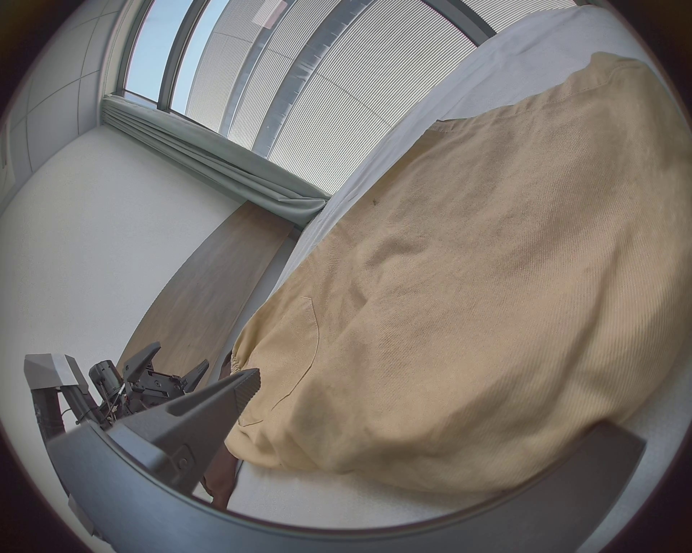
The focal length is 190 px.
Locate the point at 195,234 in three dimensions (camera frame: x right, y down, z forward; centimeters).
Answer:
(-86.2, -24.3, 89.3)

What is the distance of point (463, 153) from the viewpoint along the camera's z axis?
0.120m

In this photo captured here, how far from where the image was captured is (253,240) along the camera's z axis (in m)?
1.064

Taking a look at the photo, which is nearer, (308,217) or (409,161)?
(409,161)

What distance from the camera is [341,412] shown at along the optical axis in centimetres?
7.3

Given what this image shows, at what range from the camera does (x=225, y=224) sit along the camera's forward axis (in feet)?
3.295

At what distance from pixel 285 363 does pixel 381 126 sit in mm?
1152

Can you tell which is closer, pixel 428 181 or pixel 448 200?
pixel 448 200

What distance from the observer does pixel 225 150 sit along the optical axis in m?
0.887

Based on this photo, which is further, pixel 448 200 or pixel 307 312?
pixel 307 312

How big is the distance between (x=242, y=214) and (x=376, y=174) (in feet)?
3.417

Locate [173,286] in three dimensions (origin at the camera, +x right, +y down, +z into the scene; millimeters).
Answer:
(-812, 49, 693)

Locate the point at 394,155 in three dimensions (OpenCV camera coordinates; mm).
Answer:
(109, -265, 358)

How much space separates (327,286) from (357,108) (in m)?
1.079

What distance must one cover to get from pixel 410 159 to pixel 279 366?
0.909 ft

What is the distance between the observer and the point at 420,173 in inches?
6.53

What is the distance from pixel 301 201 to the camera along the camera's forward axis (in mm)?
1084

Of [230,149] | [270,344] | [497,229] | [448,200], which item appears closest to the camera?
[497,229]

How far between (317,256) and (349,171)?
1.017 metres

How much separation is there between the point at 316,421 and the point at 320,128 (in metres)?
1.218

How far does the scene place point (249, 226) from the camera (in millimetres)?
1095

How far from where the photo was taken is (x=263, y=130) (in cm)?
92.0

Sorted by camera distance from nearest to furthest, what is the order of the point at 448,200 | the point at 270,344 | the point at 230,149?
1. the point at 448,200
2. the point at 270,344
3. the point at 230,149
